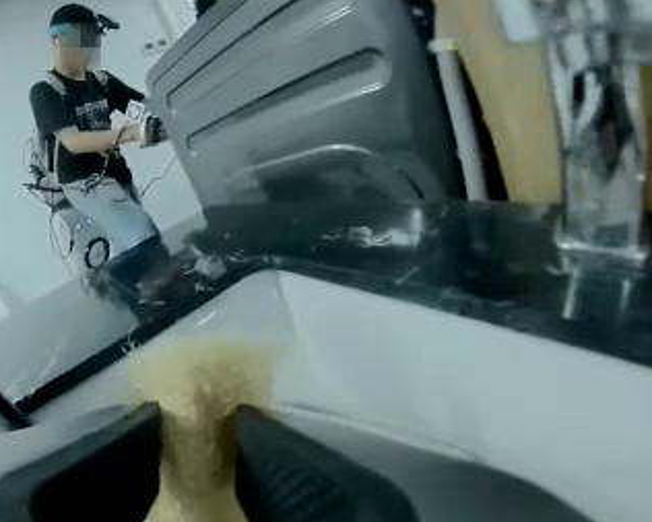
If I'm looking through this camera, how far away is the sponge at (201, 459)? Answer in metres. 0.093 metres.
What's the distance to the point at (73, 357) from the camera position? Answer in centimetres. 16.9 centimetres.
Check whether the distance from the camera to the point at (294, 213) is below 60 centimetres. Yes.
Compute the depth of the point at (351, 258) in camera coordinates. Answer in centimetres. 21.7 centimetres.
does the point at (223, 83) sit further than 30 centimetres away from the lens Yes.
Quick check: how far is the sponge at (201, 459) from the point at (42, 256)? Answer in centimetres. 219.5 centimetres.
